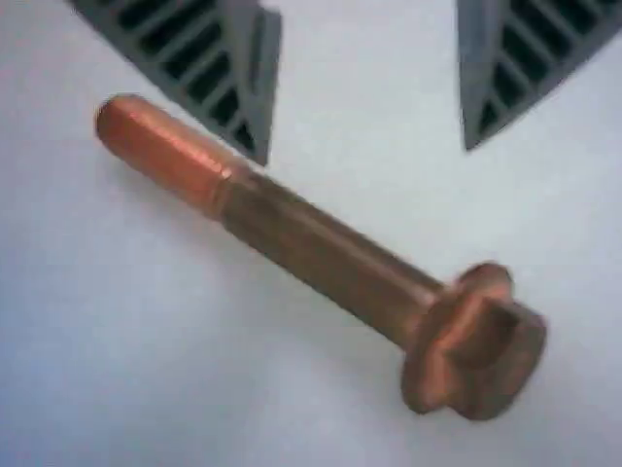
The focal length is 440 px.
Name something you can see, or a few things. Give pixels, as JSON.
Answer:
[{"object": "copper bolt", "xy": [320, 254]}]

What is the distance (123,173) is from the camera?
0.507ft
